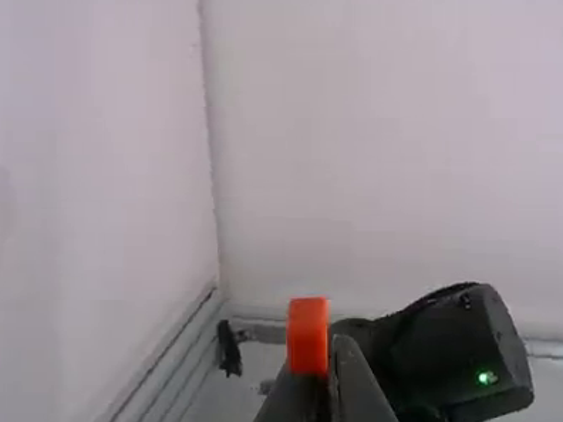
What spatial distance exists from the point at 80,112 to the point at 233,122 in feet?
1.302

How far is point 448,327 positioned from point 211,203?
765 mm

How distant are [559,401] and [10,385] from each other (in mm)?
915

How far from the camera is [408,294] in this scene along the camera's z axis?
1028mm

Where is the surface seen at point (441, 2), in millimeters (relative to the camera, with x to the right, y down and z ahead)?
(255, -334, 848)

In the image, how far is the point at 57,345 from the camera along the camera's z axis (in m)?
0.621

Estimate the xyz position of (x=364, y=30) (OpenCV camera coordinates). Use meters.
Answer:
(0.138, -0.299, 0.893)

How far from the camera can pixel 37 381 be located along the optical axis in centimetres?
59.3

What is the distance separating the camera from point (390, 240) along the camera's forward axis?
100.6 centimetres

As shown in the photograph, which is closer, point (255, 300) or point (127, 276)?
point (127, 276)

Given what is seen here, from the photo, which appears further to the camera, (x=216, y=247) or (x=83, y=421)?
(x=216, y=247)

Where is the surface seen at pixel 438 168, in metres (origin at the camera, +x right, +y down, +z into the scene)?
(0.271, -0.074, 0.939)

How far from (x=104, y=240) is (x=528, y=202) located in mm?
676

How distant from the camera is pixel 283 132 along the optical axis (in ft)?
3.235

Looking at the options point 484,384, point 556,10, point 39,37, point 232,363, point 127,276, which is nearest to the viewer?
point 484,384

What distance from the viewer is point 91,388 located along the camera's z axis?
687 millimetres

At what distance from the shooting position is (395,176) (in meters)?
0.963

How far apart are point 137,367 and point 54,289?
23.1 cm

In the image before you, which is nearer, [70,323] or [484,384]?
[484,384]

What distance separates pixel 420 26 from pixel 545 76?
0.708 feet

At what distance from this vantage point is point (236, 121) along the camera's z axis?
99.9 cm

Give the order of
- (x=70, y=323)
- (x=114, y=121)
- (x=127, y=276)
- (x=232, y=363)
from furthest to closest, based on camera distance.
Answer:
(x=232, y=363), (x=127, y=276), (x=114, y=121), (x=70, y=323)

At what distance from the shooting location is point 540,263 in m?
0.950
